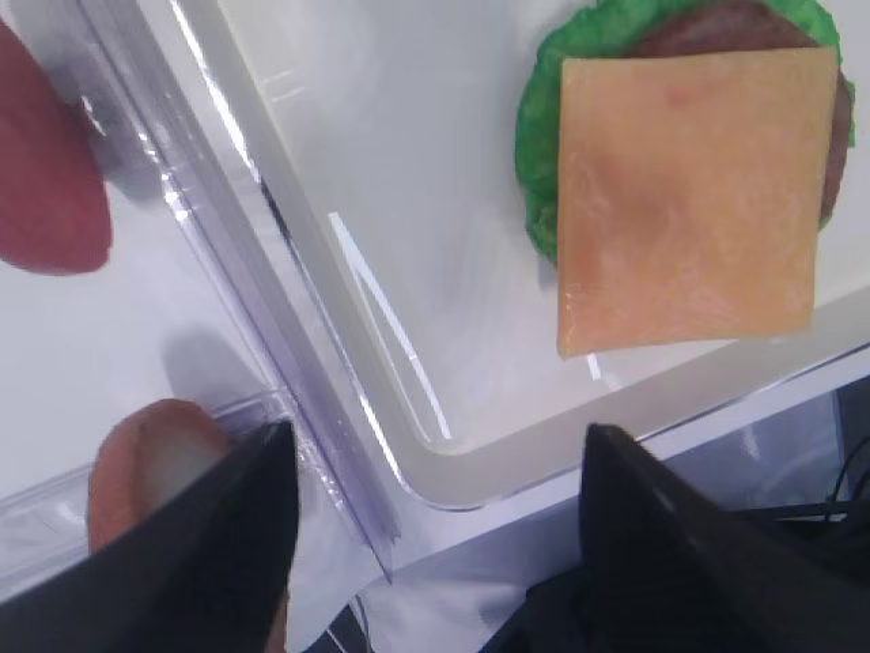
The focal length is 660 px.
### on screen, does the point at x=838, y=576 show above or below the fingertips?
below

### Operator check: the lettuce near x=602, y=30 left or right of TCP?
right

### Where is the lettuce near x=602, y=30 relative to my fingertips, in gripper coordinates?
right 5.2 cm, up 7.1 cm, forward 12.0 cm

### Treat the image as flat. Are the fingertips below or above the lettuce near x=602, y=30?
below

